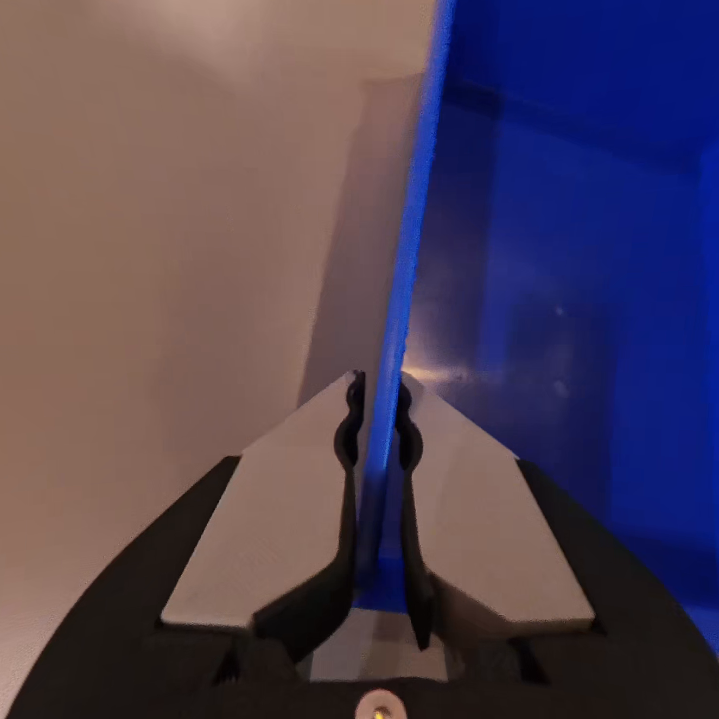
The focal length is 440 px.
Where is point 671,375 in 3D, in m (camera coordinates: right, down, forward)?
(0.169, 0.011, 0.228)

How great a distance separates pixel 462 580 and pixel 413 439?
0.044 meters

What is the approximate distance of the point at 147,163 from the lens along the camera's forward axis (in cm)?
22.5

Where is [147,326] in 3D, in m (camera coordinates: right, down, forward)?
(-0.091, -0.012, 0.198)

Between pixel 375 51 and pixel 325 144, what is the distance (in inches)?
2.83

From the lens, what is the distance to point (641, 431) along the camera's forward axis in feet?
0.705

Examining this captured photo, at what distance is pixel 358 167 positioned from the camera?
0.245 meters

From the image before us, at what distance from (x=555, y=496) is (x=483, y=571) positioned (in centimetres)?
2.5

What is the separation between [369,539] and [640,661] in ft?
0.202

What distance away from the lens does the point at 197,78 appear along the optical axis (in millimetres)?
246

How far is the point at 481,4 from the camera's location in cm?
24.0

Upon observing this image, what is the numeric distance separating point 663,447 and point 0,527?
0.969 feet

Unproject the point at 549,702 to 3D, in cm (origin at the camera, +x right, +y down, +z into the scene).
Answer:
(2.2, 4.0, 4.5)

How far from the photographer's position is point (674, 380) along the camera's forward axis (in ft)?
0.745

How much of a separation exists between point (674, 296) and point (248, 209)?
0.234m

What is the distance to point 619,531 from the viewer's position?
0.195 metres

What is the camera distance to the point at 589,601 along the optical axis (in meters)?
0.060

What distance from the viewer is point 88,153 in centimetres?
22.2
